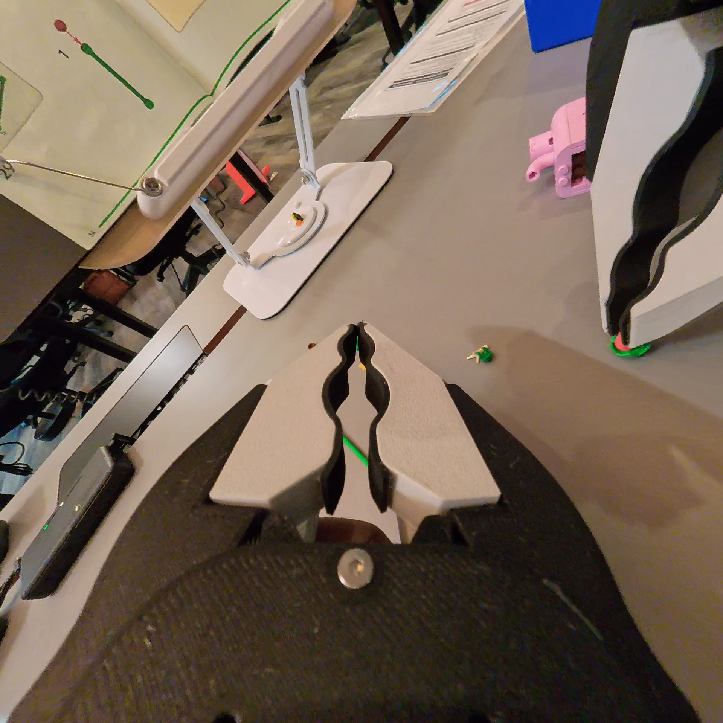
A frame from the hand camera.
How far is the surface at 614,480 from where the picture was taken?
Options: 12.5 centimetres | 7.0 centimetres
12.5 centimetres
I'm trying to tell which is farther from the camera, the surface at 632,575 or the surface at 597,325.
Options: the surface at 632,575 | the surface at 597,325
the surface at 597,325
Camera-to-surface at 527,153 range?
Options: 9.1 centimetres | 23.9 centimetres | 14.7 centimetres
23.9 centimetres
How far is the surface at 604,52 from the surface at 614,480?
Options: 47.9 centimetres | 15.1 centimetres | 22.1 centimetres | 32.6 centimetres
15.1 centimetres
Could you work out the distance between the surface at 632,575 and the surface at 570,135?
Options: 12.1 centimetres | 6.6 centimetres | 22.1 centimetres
22.1 centimetres
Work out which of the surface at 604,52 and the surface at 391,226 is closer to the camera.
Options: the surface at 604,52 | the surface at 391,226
the surface at 604,52
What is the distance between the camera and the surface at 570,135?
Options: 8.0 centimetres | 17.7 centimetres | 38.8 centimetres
17.7 centimetres
